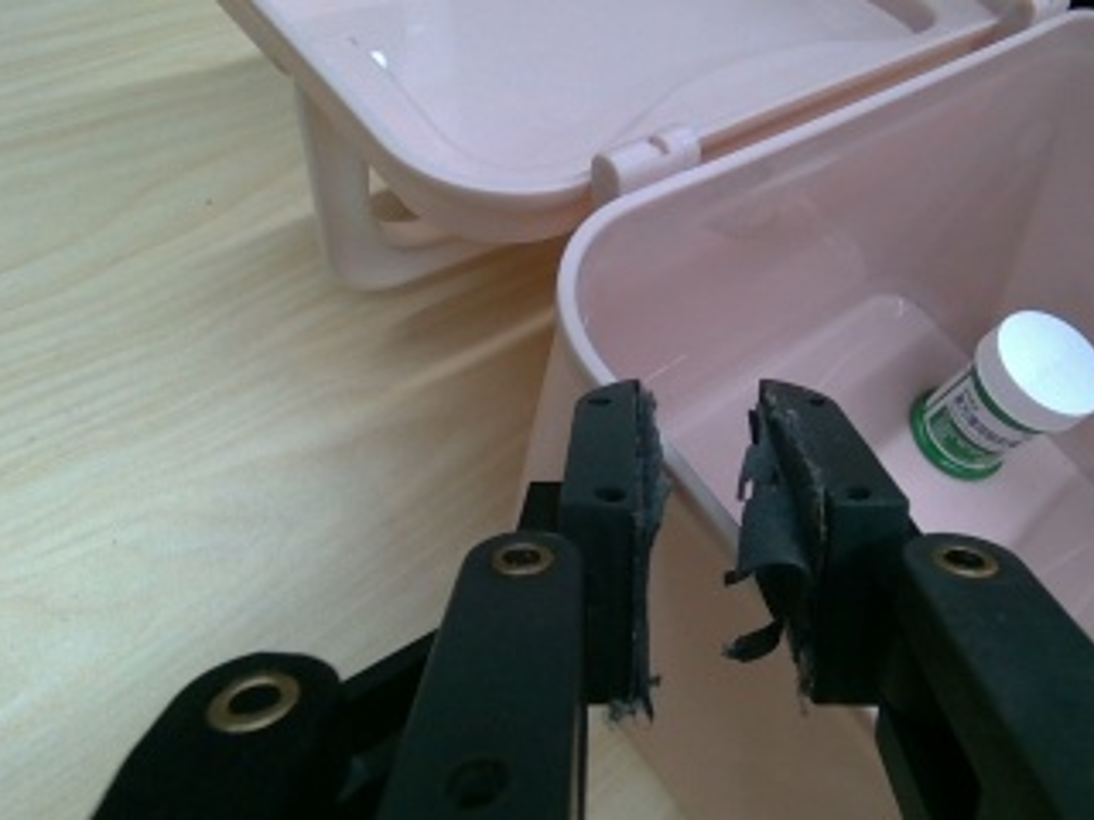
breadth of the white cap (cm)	3.8
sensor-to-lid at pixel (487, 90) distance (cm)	18.4
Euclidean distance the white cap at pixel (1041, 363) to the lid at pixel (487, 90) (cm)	18.7
